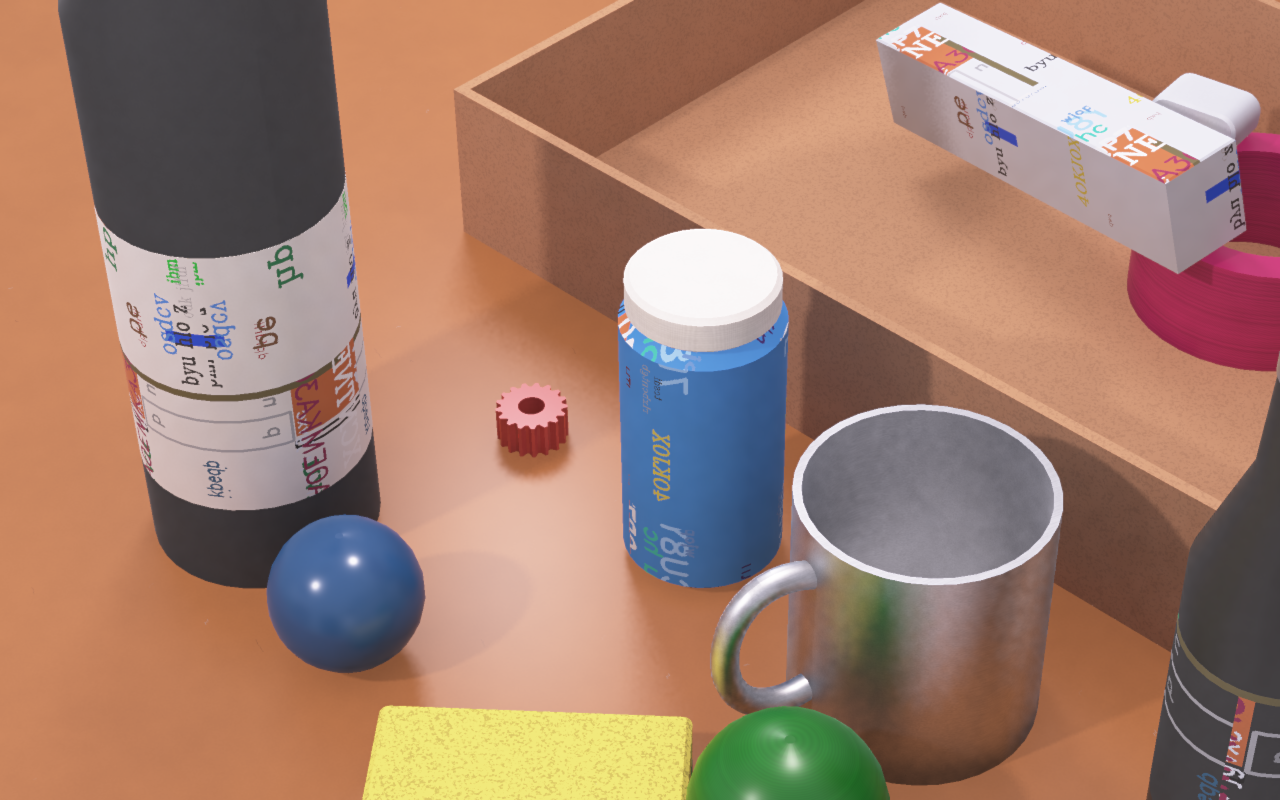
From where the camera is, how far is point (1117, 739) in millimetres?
885

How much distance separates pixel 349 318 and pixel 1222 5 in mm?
460

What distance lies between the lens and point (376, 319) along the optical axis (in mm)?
1075

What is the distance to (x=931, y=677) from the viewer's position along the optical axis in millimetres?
835

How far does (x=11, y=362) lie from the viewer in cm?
105.6

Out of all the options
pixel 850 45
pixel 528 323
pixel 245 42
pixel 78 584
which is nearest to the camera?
pixel 245 42

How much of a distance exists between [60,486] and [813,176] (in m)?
0.370

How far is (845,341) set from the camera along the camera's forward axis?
96.6 centimetres

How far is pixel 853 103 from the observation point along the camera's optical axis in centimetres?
119.3

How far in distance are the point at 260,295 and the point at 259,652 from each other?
5.59 inches

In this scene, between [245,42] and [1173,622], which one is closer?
[245,42]

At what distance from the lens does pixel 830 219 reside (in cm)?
112.1

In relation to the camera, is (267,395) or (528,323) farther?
(528,323)

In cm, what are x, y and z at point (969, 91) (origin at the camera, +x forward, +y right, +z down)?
(106.6, 14.0, -13.1)

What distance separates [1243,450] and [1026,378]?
0.093 m

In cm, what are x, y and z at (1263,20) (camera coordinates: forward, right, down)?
(112.5, 27.9, -17.0)

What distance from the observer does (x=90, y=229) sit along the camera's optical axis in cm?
112.8
